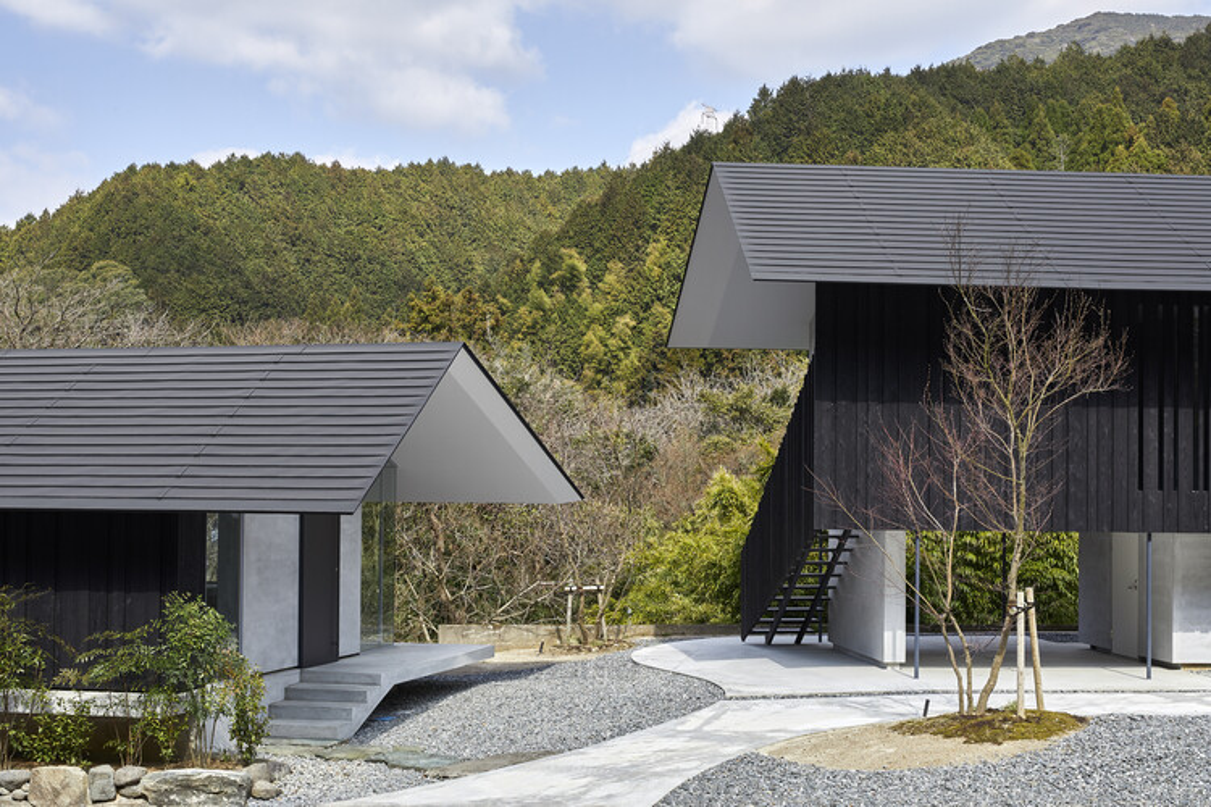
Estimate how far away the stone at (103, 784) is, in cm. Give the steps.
Edges: (101, 765), (101, 802)
Real size: about 26.9 cm
Size in the image = 802 - 765 = 37 px
Focal length: about 1300 px
Distance = focal length * real size / size in the image = 1300 * 26.9 / 37 = 945.1 cm
